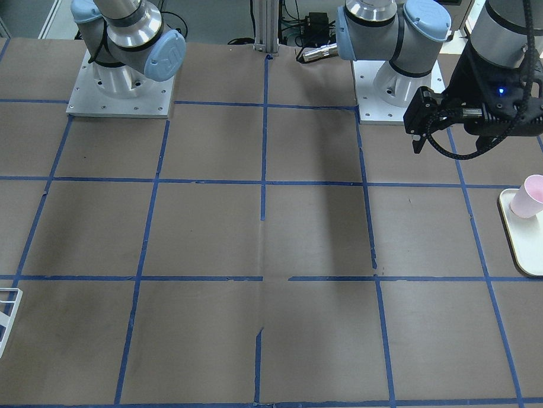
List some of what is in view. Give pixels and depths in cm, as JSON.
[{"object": "cream plastic tray", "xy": [537, 243], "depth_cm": 92.2}, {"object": "pink plastic cup", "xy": [537, 192], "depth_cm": 93.9}]
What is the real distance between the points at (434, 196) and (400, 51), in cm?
34.6
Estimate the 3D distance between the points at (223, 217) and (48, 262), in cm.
36.6
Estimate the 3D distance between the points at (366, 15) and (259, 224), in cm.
50.5
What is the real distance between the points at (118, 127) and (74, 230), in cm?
29.2
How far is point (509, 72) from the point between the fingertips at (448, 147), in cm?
17.2
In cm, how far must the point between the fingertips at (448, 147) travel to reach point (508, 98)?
17.3
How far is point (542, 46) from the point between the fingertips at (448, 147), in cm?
19.7
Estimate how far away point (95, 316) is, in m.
0.800
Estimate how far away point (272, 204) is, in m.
0.946
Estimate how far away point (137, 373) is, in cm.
75.0
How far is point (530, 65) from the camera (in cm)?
36.5
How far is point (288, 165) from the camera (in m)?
0.998
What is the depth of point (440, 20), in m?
0.926
